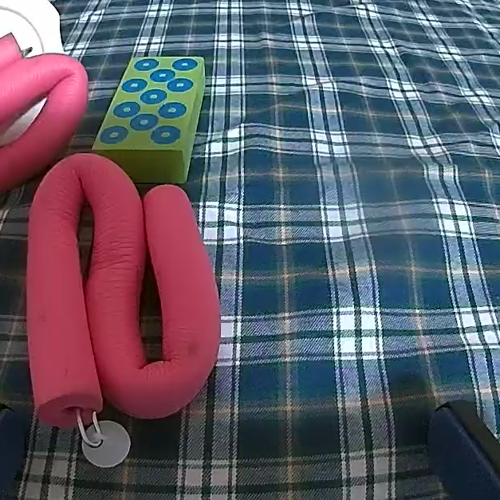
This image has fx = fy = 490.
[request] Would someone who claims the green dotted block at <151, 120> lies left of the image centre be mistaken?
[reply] No.
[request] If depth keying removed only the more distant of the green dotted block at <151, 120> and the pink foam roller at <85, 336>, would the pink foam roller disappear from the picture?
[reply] No.
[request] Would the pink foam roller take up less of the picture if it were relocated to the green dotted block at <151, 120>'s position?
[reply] Yes.
